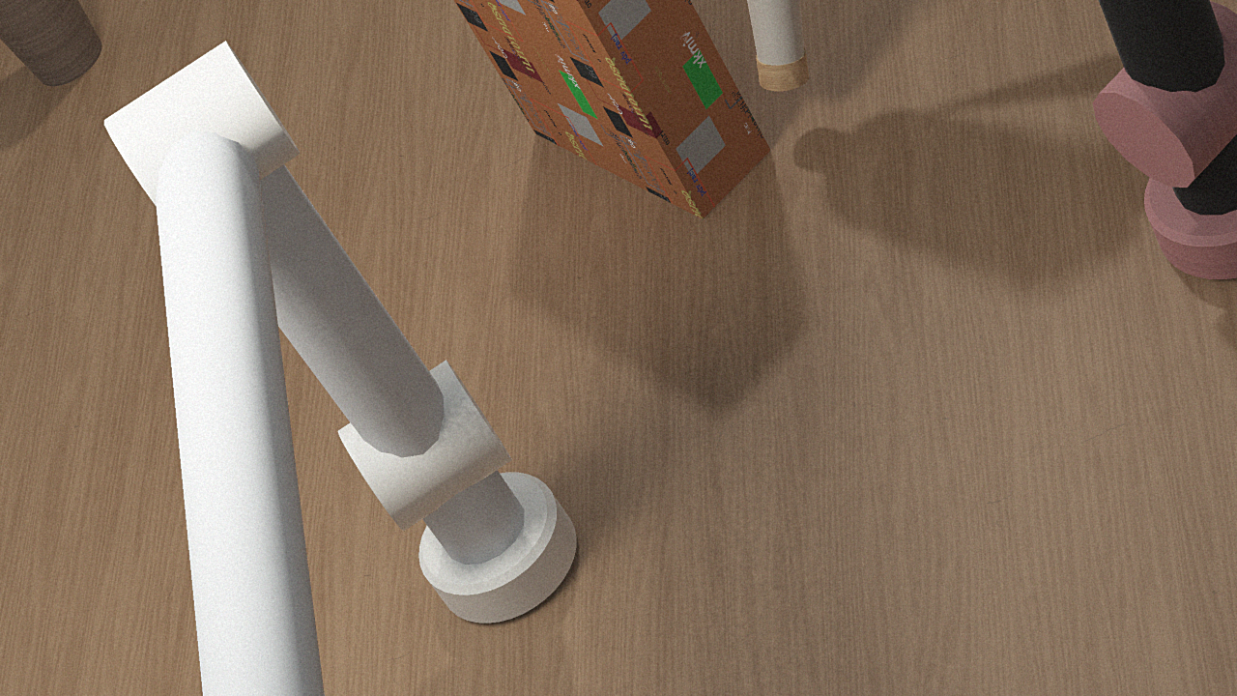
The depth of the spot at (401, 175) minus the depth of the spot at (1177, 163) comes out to 0.41 meters.
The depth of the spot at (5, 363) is 2.07 meters.
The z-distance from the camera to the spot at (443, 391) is 1.66 meters.
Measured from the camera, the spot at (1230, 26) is 1.61 meters away.
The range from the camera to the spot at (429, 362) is 1.90 meters.
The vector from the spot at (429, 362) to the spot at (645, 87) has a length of 0.22 meters.
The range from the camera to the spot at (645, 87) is 1.82 meters.
